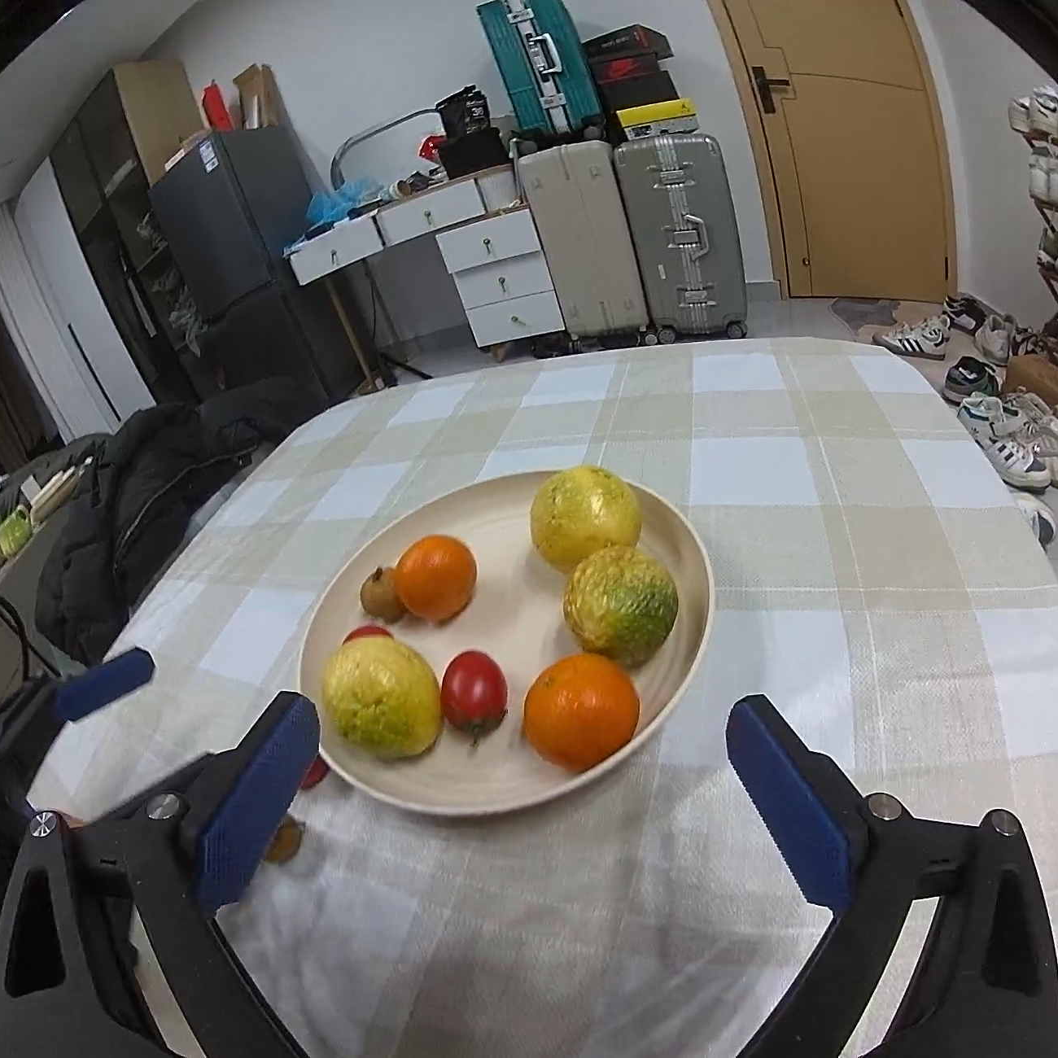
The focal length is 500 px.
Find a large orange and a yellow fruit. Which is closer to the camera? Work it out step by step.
Large orange: at (583, 706), depth ≈ 16.1 cm
Yellow fruit: at (583, 512), depth ≈ 21.8 cm
Compare the depths: 16.1 < 21.8
Answer: large orange
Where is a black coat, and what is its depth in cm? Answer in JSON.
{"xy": [131, 509], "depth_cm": 60.8}
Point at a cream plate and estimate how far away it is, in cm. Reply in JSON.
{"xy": [510, 618], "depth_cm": 24.8}
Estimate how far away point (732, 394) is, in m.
0.36
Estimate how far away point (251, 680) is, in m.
0.28
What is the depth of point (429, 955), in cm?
13.9
